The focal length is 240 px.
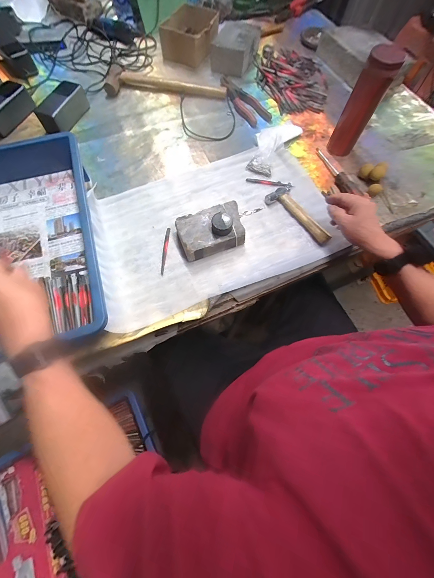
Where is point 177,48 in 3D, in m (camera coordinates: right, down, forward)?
(-0.118, -0.715, 0.714)

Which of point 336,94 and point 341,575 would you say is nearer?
point 341,575

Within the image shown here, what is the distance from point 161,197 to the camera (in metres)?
0.52

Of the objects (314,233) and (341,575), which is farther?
(314,233)

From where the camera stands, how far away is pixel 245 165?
562mm

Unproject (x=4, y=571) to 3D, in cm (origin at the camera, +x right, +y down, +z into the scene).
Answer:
(-41.6, 55.5, 47.1)

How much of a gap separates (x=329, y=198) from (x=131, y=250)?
385mm

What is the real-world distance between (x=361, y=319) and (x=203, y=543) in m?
1.07

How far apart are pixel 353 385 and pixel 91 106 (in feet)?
2.83

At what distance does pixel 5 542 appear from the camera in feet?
1.56

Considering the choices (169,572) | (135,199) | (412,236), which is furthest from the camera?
(135,199)

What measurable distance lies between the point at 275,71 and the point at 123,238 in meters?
0.66

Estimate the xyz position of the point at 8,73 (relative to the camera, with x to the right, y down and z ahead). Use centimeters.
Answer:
(-58.5, -60.6, 67.4)

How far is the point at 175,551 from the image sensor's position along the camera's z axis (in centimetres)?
13.3

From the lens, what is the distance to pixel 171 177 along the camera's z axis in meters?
0.55

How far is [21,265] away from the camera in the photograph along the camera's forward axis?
446 mm

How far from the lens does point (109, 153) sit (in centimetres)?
57.3

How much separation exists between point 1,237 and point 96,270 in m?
0.27

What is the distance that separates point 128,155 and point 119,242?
246 millimetres

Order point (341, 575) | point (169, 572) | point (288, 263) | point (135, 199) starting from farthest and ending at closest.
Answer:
point (135, 199)
point (288, 263)
point (169, 572)
point (341, 575)

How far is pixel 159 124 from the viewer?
0.61 m

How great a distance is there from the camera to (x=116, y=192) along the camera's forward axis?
1.750ft
